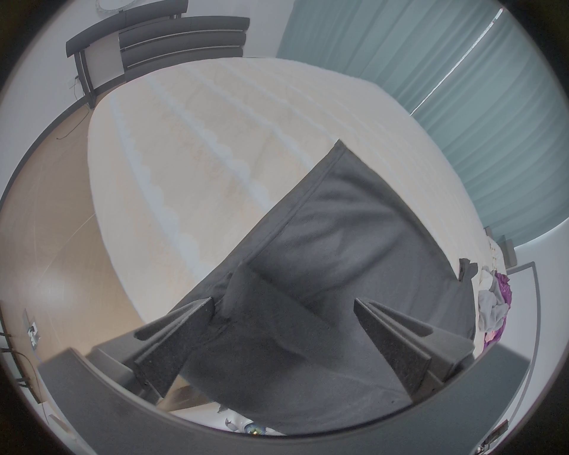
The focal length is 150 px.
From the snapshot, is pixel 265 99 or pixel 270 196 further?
pixel 265 99

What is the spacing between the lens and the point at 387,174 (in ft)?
0.739

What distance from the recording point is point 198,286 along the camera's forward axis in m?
0.097

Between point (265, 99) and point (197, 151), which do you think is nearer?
point (197, 151)

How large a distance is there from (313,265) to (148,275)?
133 millimetres

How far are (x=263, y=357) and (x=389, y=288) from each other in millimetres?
144

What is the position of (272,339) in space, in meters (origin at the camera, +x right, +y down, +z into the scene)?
(-0.008, 0.079, 0.094)

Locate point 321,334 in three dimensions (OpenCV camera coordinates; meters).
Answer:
(0.030, 0.086, 0.105)

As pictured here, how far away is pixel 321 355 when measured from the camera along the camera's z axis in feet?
0.322

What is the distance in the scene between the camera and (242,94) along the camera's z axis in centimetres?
19.3

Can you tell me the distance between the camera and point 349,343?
109mm

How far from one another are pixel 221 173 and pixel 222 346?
0.140 meters

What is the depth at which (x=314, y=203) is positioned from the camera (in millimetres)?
148

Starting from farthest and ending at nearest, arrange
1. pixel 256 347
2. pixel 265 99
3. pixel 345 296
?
1. pixel 265 99
2. pixel 345 296
3. pixel 256 347

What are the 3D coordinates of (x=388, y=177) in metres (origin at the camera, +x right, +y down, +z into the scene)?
(0.177, -0.083, 0.222)

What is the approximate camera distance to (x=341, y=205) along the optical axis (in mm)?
158

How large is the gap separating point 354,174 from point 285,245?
13.5 cm

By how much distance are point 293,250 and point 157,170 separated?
14.6cm

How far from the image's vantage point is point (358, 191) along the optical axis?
17.5 cm

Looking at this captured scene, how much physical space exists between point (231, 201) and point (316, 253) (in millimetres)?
86

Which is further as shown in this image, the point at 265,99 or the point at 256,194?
the point at 265,99

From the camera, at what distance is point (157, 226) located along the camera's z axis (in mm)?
101

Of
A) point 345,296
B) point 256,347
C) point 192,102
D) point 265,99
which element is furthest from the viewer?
point 265,99
